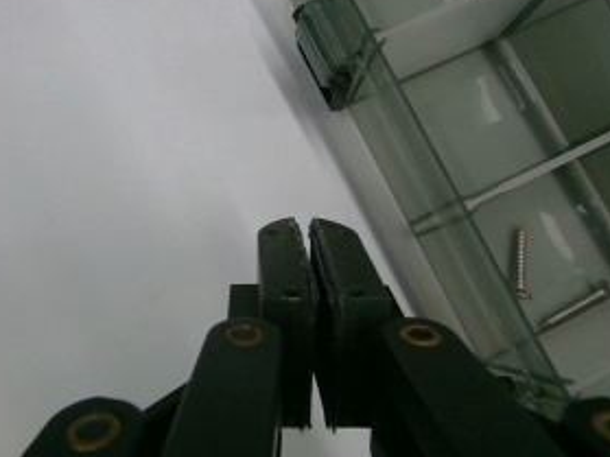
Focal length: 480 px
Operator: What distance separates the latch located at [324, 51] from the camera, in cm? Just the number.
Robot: 13.3
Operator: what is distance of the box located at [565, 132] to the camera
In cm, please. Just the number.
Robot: 16.7
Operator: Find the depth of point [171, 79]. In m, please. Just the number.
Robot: 0.158
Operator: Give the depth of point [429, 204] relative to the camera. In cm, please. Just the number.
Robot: 13.0
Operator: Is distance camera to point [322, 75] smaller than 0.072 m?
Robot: No.
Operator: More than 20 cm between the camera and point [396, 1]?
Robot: No.
